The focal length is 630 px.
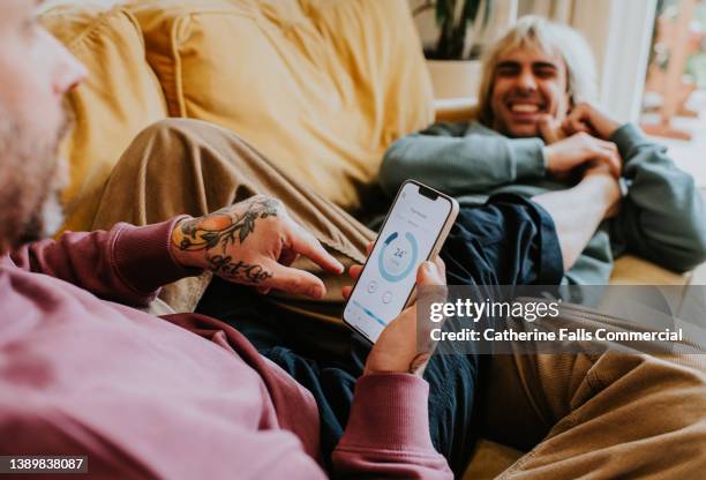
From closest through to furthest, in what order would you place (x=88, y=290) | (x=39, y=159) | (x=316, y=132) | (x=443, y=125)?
(x=39, y=159) < (x=88, y=290) < (x=316, y=132) < (x=443, y=125)

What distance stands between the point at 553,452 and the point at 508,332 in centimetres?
21

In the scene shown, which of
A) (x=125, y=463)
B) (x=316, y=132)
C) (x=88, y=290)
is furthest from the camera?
(x=316, y=132)

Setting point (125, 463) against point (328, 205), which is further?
point (328, 205)

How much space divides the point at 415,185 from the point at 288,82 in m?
0.56

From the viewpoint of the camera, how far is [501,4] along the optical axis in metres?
2.24

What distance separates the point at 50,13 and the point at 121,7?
0.40 feet

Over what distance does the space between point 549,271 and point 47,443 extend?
0.84 m

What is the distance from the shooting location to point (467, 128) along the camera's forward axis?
160 cm

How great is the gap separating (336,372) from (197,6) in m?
0.80

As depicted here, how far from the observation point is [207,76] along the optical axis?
1.18 meters

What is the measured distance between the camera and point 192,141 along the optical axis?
0.92 m

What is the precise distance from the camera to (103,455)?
421 millimetres

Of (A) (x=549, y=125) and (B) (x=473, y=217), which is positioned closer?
(B) (x=473, y=217)

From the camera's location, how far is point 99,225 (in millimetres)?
919

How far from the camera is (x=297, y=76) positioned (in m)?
1.37

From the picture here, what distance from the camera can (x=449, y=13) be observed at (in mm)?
2197

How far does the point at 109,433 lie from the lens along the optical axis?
42cm

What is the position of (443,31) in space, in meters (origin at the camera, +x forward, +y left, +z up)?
(2.22, -0.32, 0.73)

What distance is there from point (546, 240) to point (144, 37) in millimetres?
815

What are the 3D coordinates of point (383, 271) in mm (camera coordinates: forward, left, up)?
(875, -42, -44)

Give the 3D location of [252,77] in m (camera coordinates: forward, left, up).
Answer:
(1.23, 0.20, 0.32)

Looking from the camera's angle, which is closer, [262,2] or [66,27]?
[66,27]
